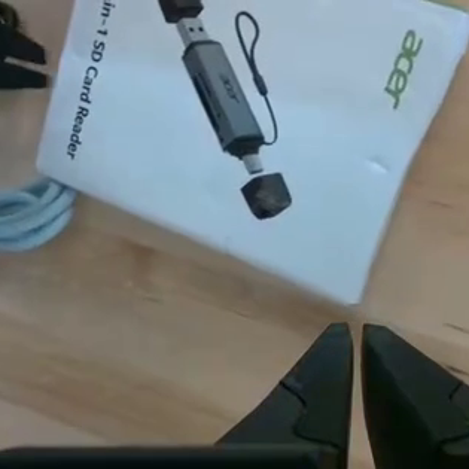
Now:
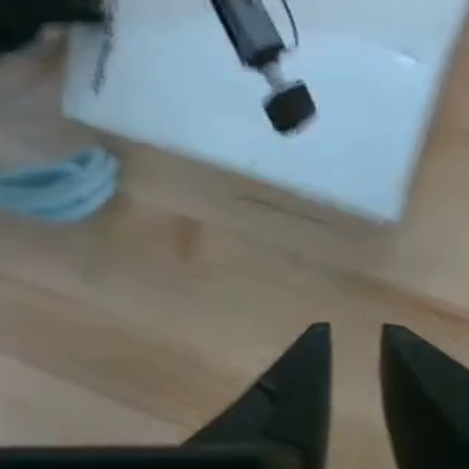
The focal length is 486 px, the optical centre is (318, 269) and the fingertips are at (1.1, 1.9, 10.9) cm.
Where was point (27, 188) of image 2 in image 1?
out of view
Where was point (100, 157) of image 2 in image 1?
[55, 189]
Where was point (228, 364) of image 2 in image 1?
[187, 390]
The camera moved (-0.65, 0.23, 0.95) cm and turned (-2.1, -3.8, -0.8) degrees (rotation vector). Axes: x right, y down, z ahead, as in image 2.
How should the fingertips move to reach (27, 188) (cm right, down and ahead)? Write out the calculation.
In image 1: out of view, so can't triangulate
Depth ≈ 17.6 cm
Right of the camera = (x − centre x) × depth / focal length = (27 − 318) × 17.6 / 486 = -10.5 cm
Down from the camera = (y − centre y) × depth / focal length = (188 − 269) × 17.6 / 486 = -2.9 cm
From the fingertips = (right, down, depth) − fingertips = (-10.5, -2.9, 17.6) − (1.1, 1.9, 10.9) = (-11.6, -4.8, 6.7) cm
Would the fingertips close on that exact spot? no
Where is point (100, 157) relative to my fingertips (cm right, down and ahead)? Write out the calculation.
In image 1: (55, 189)
Lens distortion: small
Without the rotation = (55, 189) rotated by (2.1, 3.8, 0.8) degrees = (95, 170)
Disparity in y = 170 − 157 = 13 px
Pixels from centre = 170 − 269 = -99 px
Depth = (focal length × move down − pixels from centre × move ahead) / disparity = (486 × 0.23 − (-99) × 0.95) / 13 = (111.78 − (-94.05)) / 13 = 205.83 / 13 = 15.8 cm
Right of the camera = (x − centre x) × depth / focal length = (100 − 318) × 15.8 / 486 = -7.1 cm
Down from the camera = (y − centre y) × depth / focal length = (157 − 269) × 15.8 / 486 = -3.6 cm
From the fingertips = (right, down, depth) − fingertips = (-7.1, -3.6, 15.8) − (1.1, 1.9, 10.9) = (-8.2, -5.5, 4.9) cm
Would the fingertips close on that exact spot? no
